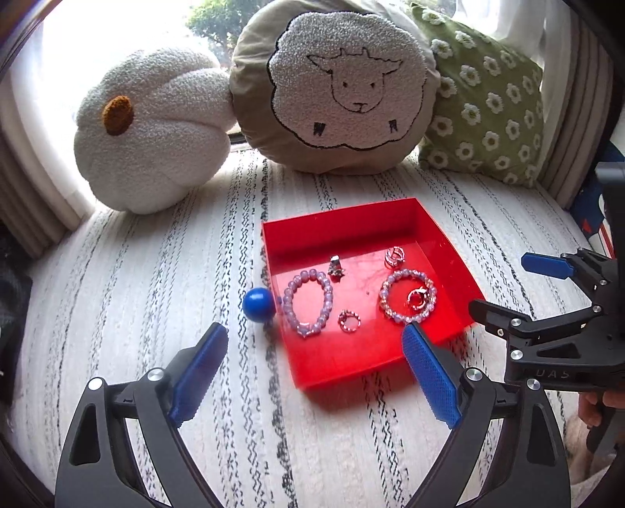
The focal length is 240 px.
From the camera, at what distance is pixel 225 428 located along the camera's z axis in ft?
0.58

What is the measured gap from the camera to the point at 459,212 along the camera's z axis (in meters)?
0.35

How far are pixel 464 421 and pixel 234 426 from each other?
0.21 metres

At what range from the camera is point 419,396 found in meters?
0.19

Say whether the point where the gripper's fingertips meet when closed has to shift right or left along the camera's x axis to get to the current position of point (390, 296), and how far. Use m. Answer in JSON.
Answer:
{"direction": "right", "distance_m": 0.090}

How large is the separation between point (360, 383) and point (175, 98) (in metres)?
0.43

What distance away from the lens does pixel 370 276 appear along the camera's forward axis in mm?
276

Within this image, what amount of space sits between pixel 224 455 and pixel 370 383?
16.0cm

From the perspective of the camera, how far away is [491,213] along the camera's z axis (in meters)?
0.35

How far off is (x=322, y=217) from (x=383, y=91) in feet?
0.71

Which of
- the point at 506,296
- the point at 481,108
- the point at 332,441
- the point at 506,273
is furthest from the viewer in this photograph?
the point at 481,108

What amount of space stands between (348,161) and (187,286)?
12.00 inches

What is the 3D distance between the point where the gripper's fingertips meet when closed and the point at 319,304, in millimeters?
126

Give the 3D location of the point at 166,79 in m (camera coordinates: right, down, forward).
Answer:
(-0.210, -0.261, 0.226)

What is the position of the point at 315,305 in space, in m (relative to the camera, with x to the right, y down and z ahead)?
(0.004, 0.049, 0.255)

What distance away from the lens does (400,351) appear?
22.0cm

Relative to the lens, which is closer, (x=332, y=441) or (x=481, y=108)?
(x=332, y=441)

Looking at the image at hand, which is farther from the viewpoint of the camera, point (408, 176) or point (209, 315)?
point (408, 176)

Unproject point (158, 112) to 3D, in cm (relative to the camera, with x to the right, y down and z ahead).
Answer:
(-21.9, -21.1, 24.3)

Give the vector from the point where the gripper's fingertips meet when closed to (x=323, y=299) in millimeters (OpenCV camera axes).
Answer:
(13, 9, 128)

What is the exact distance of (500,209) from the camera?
14.15 inches

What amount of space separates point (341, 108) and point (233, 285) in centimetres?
28.3

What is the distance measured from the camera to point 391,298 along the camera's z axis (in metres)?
0.26

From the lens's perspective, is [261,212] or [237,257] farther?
[261,212]

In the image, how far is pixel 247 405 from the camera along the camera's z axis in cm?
19.3

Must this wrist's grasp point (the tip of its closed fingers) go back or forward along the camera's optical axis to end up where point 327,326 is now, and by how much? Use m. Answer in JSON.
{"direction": "forward", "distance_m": 0.110}

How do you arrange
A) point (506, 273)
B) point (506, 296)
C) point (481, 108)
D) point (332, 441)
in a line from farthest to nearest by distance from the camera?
point (481, 108) > point (506, 273) > point (506, 296) > point (332, 441)
